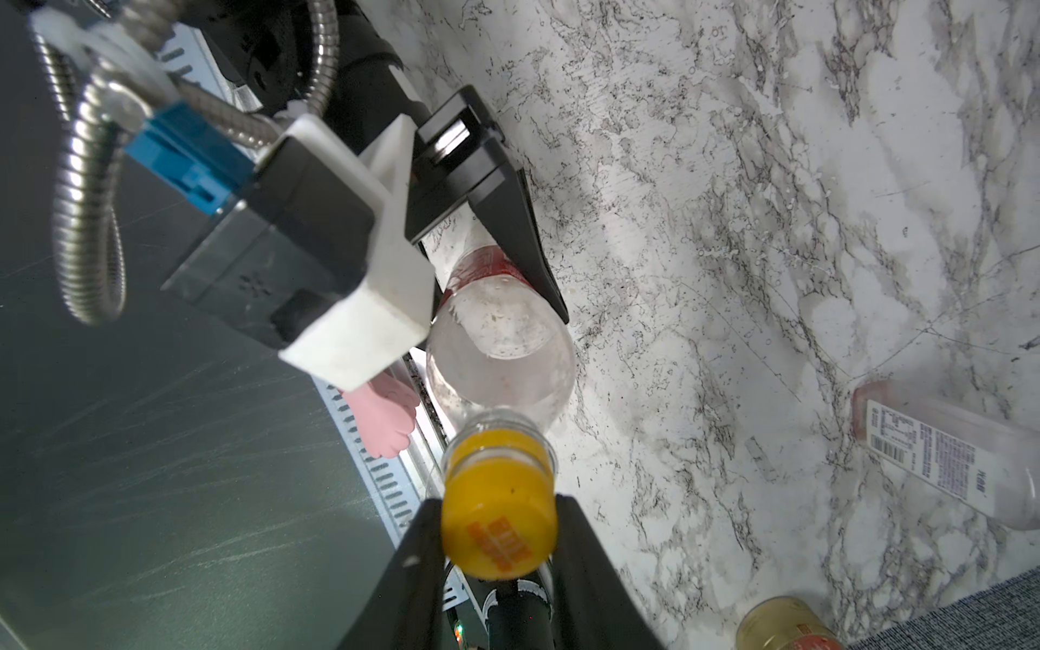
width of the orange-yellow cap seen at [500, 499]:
0.025 metres.
